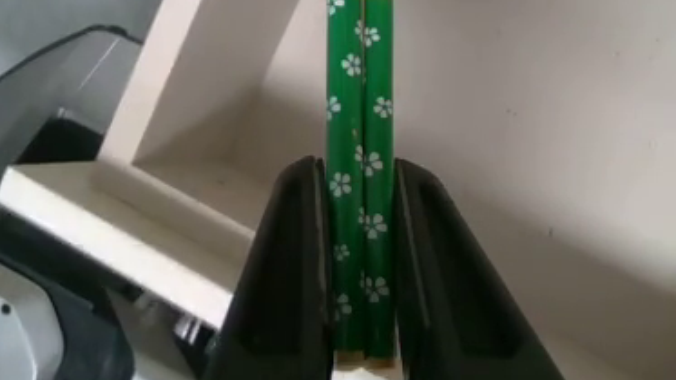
[request] So how far away from us is the spot at pixel (455,174) in this picture in inches? Round it. Spell it out.
[reply] Sixteen inches
[request] depth of the spot at pixel (526,143)
Report lengths in inches. Round it. Spell it out.
[reply] Sixteen inches
[request] Need depth of the spot at pixel (546,71) from the camera. Report lengths in inches. Round it. Spell it out.
[reply] Sixteen inches
